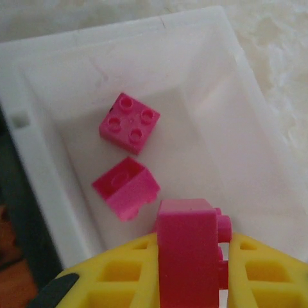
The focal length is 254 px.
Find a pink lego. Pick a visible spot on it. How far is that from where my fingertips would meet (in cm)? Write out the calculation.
Where the fingertips would meet: pixel (193, 248), depth: about 9.4 cm
Pink lego: pixel (186, 237), depth: about 7.3 cm
Forward = object depth - fingertip depth = 7.3 - 9.4 = -2.1 cm
Right of the fingertips: about -0.2 cm
Down from the fingertips: about -1.1 cm
Straight-line distance = sqrt(forward^2 + right^2 + down^2) = sqrt((-2.1)^2 + (-0.2)^2 + (-1.1)^2) = 2.4 cm
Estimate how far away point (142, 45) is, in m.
0.132
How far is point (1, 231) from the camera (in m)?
0.138
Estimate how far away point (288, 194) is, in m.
0.137
